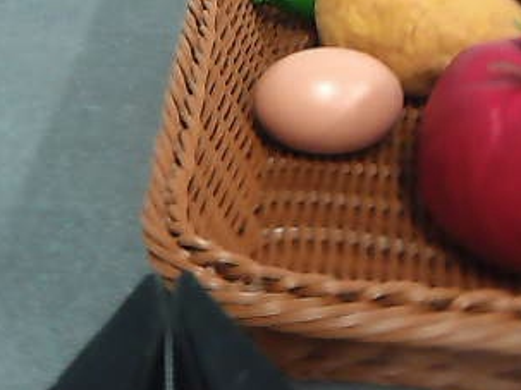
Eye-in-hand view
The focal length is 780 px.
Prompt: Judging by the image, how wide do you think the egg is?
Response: About 6.0 centimetres.

